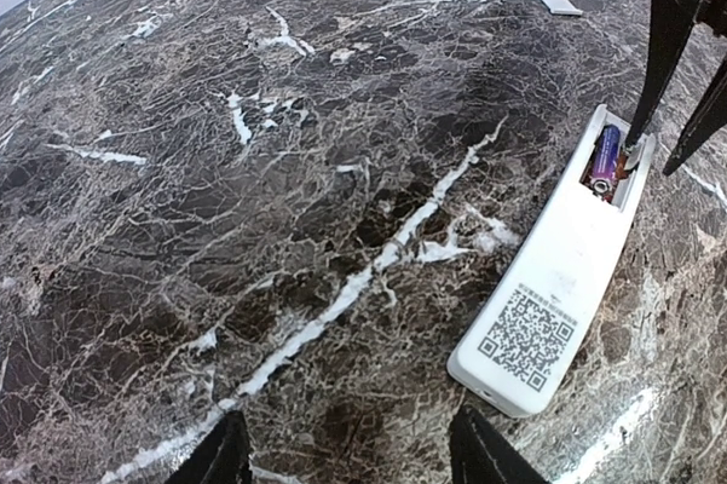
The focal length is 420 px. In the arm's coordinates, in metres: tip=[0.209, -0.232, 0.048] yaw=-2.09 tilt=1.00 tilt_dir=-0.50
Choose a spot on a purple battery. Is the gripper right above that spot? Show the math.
Purple battery: pixel (609, 145)
Where the gripper would land: (354, 434)
Offset right in the picture ≈ 0.116 m
Offset up in the picture ≈ 0.103 m
Picture right, in the arm's axes = (cos(yaw), sin(yaw)) = (cos(-2.09), sin(-2.09)) = (-0.496, -0.868)
Picture up, in the arm's axes = (-sin(yaw), cos(yaw)) = (0.868, -0.496)
Move = offset right × picture right + offset up × picture up = 0.116 × (-0.496, -0.868) + 0.103 × (0.868, -0.496) = (0.032, -0.152) m
Goal = tip + move = (0.209, -0.232) + (0.032, -0.152) = (0.241, -0.384) m
Length of the move = √(0.032² + (-0.152)²) = 0.155 m
Lined up (within 0.02 m)? 0.155 ≥ 0.02, so no
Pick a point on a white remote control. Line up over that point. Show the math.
White remote control: pixel (517, 351)
Where the gripper would land: (354, 434)
Offset right in the picture ≈ 0.052 m
Offset up in the picture ≈ 0.020 m
Picture right, in the arm's axes = (cos(yaw), sin(yaw)) = (cos(-2.09), sin(-2.09)) = (-0.496, -0.868)
Picture up, in the arm's axes = (-sin(yaw), cos(yaw)) = (0.868, -0.496)
Move = offset right × picture right + offset up × picture up = 0.052 × (-0.496, -0.868) + 0.020 × (0.868, -0.496) = (-0.008, -0.055) m
Goal = tip + move = (0.209, -0.232) + (-0.008, -0.055) = (0.201, -0.287) m
Length of the move = √((-0.008)² + (-0.055)²) = 0.056 m
Lined up to begin with (within 0.02 m)? 0.056 ≥ 0.02, so no
